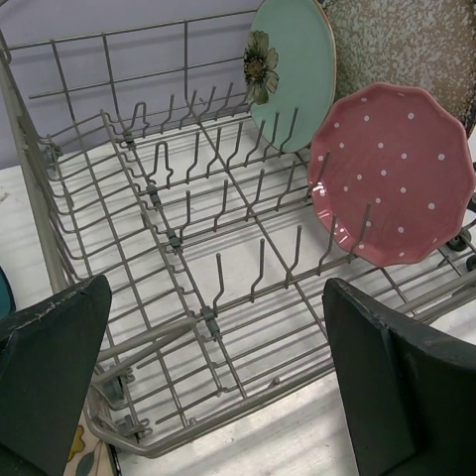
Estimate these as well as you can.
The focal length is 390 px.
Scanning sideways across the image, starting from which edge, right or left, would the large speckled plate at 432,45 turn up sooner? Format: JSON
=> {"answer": "right"}
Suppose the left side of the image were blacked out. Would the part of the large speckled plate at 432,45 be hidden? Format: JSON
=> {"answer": "no"}
